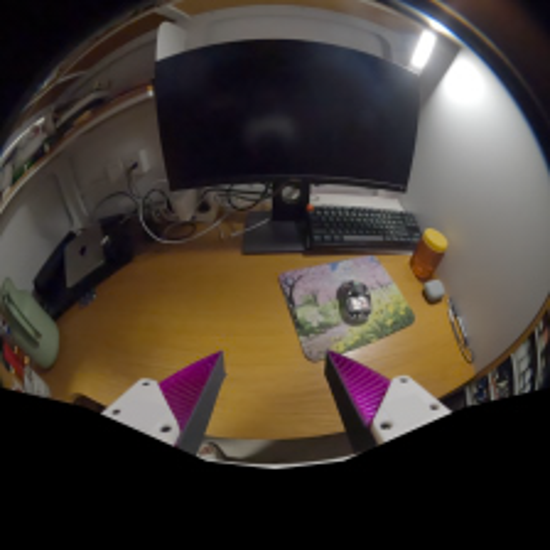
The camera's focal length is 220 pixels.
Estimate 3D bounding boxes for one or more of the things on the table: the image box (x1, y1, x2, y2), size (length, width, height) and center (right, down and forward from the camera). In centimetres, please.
1. floral mouse pad: [280, 255, 415, 361], [26.5, 21.0, 4.1], [16.0, 4.3, 42.7] cm

